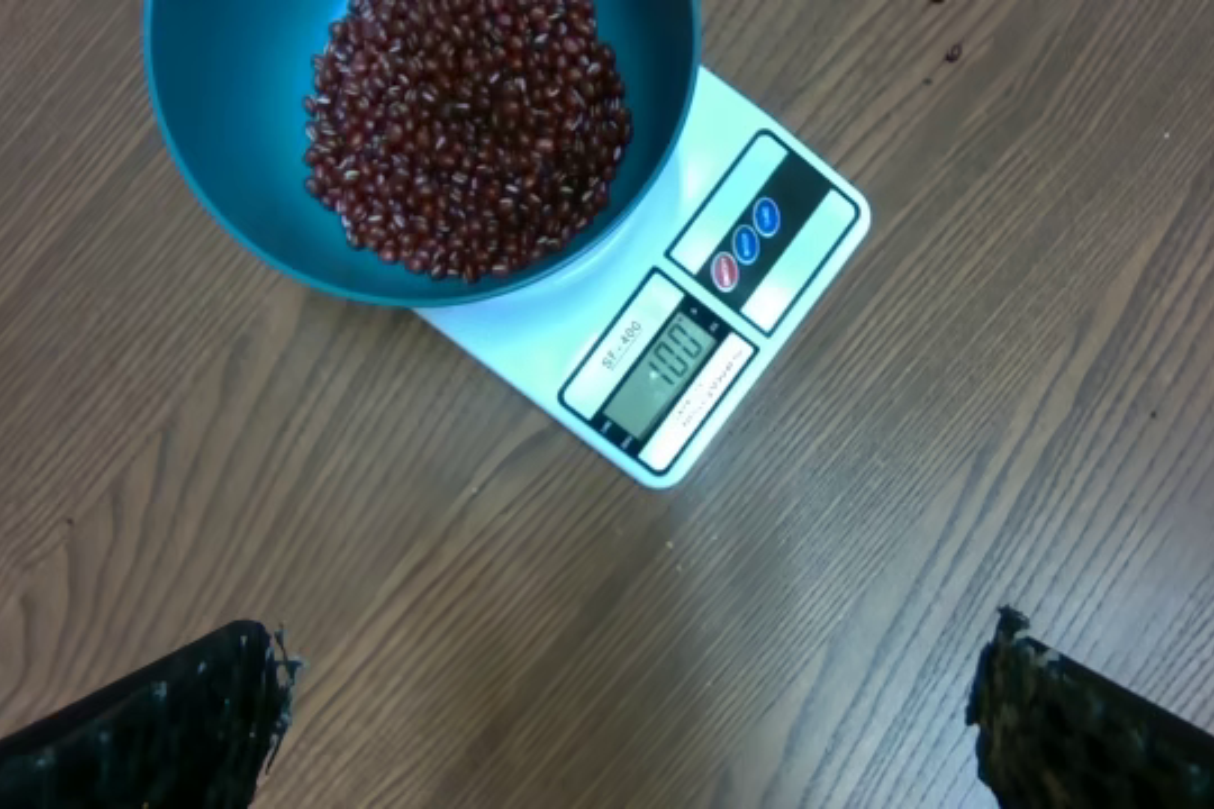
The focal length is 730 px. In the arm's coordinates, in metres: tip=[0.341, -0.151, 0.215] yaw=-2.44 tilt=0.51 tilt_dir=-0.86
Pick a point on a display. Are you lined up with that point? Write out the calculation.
Display: pixel (675, 356)
Where the gripper would land: (636, 511)
Error right in the picture ≈ 0.016 m
Error up in the picture ≈ 0.065 m
Picture right, in the arm's axes = (cos(yaw), sin(yaw)) = (cos(-2.44), sin(-2.44)) = (-0.764, -0.645)
Picture up, in the arm's axes = (-sin(yaw), cos(yaw)) = (0.645, -0.764)
Move = error right * picture right + error up * picture up = 0.016 * (-0.764, -0.645) + 0.065 * (0.645, -0.764) = (0.030, -0.060) m
Target = tip + move = (0.341, -0.151) + (0.030, -0.060) = (0.371, -0.211) m
Length of the move = sqrt(0.030^2 + (-0.060)^2) = 0.067 m
Lined up (within 0.02 m)? 0.067 >= 0.02, so no
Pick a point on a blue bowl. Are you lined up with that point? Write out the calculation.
Blue bowl: pixel (232, 48)
Where the gripper would land: (636, 511)
Error right in the picture ≈ -0.139 m
Error up in the picture ≈ 0.164 m
Picture right, in the arm's axes = (cos(yaw), sin(yaw)) = (cos(-2.44), sin(-2.44)) = (-0.764, -0.645)
Picture up, in the arm's axes = (-sin(yaw), cos(yaw)) = (0.645, -0.764)
Move = error right * picture right + error up * picture up = -0.139 * (-0.764, -0.645) + 0.164 * (0.645, -0.764) = (0.212, -0.036) m
Target = tip + move = (0.341, -0.151) + (0.212, -0.036) = (0.553, -0.187) m
Length of the move = sqrt(0.212^2 + (-0.036)^2) = 0.215 m
Lined up (within 0.02 m)? 0.215 >= 0.02, so no
